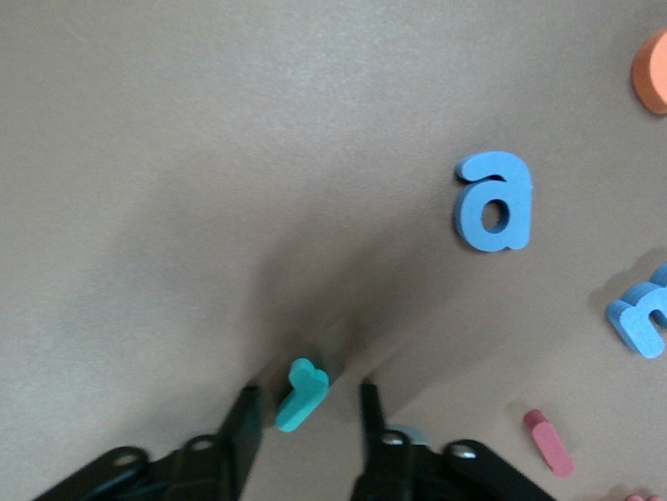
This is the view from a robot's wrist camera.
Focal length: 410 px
- Determine the physical width of the blue letter. I need it in cm.
- approx. 2.5 cm
